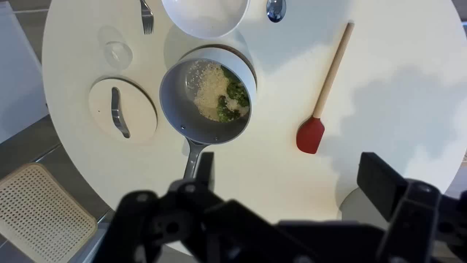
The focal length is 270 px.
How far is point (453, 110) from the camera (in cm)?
58.8
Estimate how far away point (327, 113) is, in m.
0.64
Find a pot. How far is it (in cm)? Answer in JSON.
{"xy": [238, 67], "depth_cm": 52.9}
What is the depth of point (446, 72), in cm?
55.2
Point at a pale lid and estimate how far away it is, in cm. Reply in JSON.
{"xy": [141, 113], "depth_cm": 72.8}
